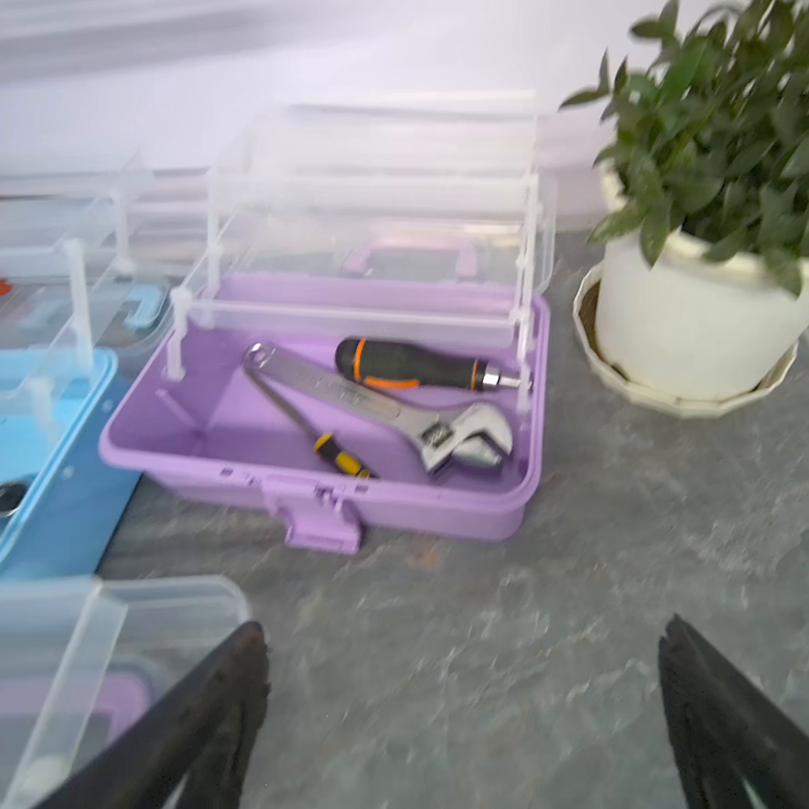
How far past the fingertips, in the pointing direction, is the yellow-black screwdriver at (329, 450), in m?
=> 0.219 metres
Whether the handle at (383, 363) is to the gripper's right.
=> no
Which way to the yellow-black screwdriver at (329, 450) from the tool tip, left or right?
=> left
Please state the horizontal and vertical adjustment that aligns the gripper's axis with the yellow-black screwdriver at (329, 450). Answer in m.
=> left: 0.097 metres and down: 0.096 metres
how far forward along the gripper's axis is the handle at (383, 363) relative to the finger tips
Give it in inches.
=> 10.1 inches
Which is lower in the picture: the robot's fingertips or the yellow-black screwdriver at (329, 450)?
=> the robot's fingertips
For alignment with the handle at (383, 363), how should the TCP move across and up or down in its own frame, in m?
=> left: 0.060 metres and down: 0.047 metres
